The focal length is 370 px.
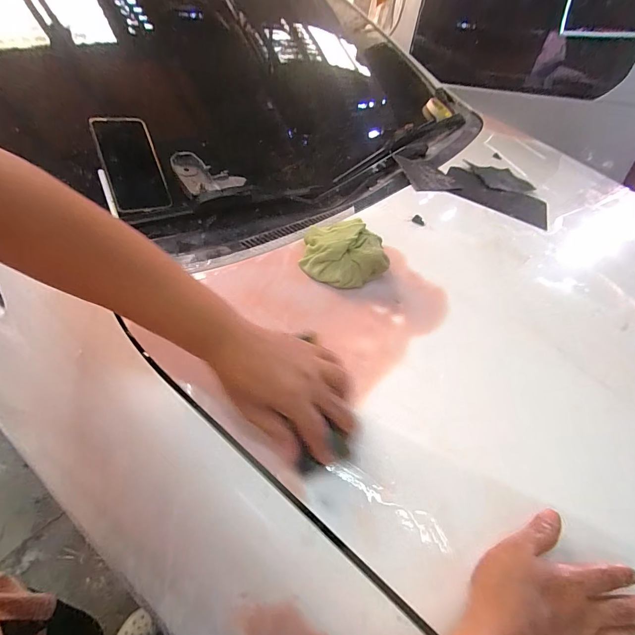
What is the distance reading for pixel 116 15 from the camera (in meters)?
1.466

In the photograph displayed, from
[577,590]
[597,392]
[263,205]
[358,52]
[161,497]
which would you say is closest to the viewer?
[577,590]

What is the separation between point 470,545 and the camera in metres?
0.346

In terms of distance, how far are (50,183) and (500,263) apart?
0.622 m

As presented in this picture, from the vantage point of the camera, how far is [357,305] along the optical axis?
19.61 inches

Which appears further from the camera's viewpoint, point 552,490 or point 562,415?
point 562,415

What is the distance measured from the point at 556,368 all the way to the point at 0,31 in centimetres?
176.8

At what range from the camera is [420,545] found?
1.128ft

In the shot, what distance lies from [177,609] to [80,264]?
0.434 m

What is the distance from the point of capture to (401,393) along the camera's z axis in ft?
1.386

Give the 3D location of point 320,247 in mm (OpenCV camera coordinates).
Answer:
(5, -98, 515)

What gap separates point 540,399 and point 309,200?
0.478 meters

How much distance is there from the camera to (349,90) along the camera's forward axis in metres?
2.070

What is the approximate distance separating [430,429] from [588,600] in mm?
184

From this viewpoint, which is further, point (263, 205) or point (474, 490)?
point (263, 205)

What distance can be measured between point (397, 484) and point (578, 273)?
54.5cm

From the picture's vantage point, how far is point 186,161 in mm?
608

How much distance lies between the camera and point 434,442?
1.283 feet

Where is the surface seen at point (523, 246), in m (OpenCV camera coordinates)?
(0.381, -0.132, 0.679)

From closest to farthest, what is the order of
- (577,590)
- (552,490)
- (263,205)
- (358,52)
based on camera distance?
(577,590) → (552,490) → (263,205) → (358,52)

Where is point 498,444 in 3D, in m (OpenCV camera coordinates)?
(0.199, 0.140, 0.403)

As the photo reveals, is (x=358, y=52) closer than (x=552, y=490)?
No

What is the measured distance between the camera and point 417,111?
1.404 m
